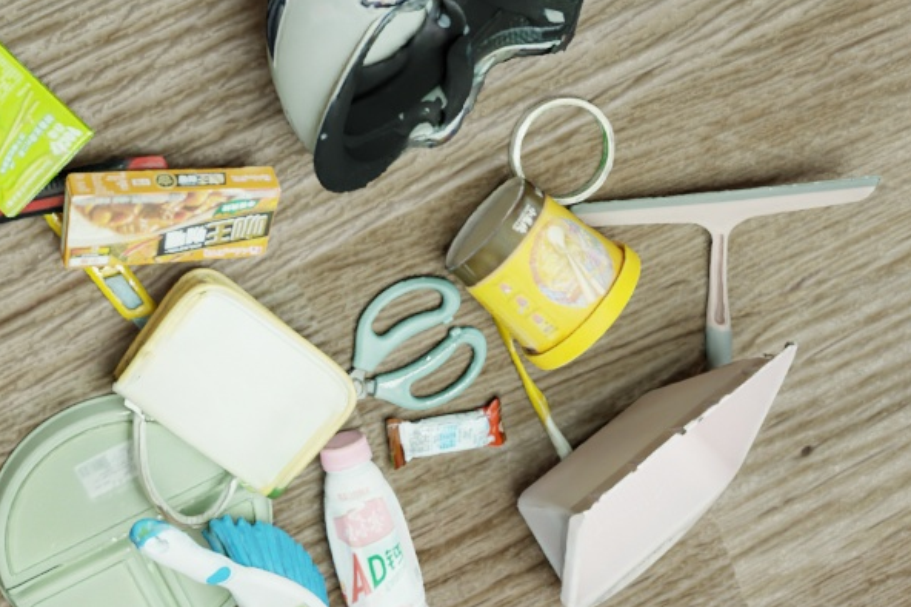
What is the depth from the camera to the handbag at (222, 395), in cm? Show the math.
Opposite edges: (148, 321), (325, 444)
True size parallel to the image plane ≈ 16.6 cm
Apparent size = √((325 - 148)² + (444 - 321)²) = 216 px
Focal length ≈ 1410 px
Depth = focal length × true size / apparent size = 1410 × 16.6 / 216 = 108.4 cm
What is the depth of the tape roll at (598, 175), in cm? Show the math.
Opposite edges: (563, 96), (563, 205)
True size parallel to the image plane ≈ 8.8 cm
Apparent size = 205 - 96 = 109 px
Depth = focal length × true size / apparent size = 1410 × 8.8 / 109 = 113.8 cm
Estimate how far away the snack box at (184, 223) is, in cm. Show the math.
Opposite edges: (65, 218), (276, 209)
True size parallel to the image plane ≈ 15.6 cm
Apparent size = √((276 - 65)² + (218 - 209)²) = 211 px
Depth = focal length × true size / apparent size = 1410 × 15.6 / 211 = 104.2 cm
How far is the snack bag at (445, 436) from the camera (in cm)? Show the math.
Opposite edges: (388, 445), (500, 420)
True size parallel to the image plane ≈ 9.6 cm
Apparent size = √((500 - 388)² + (445 - 420)²) = 115 px
Depth = focal length × true size / apparent size = 1410 × 9.6 / 115 = 117.7 cm
